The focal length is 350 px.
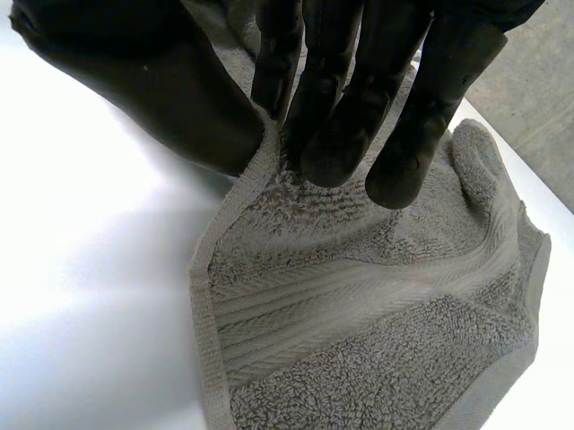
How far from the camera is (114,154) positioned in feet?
0.560

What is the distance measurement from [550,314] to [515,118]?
17.62 inches

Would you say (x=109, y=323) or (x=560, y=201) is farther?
(x=560, y=201)

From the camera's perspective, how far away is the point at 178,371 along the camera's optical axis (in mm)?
131

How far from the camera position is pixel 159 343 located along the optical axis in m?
0.133

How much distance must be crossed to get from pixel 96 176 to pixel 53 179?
1.7 cm

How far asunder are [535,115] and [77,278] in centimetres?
71.2

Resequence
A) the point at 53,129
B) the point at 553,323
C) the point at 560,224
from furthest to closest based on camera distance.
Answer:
the point at 560,224
the point at 553,323
the point at 53,129

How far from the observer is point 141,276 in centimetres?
14.4

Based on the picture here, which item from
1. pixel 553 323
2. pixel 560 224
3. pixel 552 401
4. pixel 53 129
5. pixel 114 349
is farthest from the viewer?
pixel 560 224

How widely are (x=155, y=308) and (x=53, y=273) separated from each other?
0.129ft

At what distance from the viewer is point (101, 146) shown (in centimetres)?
17.0

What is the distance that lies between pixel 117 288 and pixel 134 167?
6.3cm

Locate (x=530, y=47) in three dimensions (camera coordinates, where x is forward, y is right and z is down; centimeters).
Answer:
(59.9, 42.3, -28.3)

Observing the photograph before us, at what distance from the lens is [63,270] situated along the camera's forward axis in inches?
5.20

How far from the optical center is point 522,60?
2.000 feet

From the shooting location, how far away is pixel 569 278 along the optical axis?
1.221 ft

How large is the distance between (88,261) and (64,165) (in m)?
0.049

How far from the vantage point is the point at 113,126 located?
18.0 centimetres

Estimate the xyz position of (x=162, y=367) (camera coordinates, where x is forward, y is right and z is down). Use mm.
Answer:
(129, -44, 57)

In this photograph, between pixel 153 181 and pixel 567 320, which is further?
pixel 567 320

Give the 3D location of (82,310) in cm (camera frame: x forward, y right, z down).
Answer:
(12.8, -7.3, 3.6)
